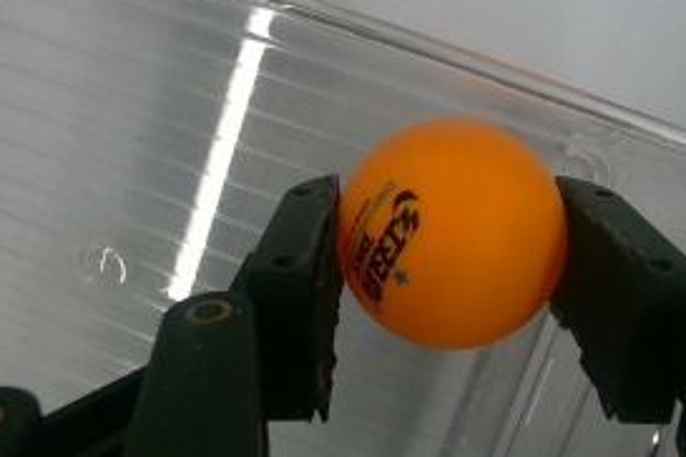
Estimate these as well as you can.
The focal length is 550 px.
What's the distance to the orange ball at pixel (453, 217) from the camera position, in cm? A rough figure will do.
Looks like 7 centimeters.

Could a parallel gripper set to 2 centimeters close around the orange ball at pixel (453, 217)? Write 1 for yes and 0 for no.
0

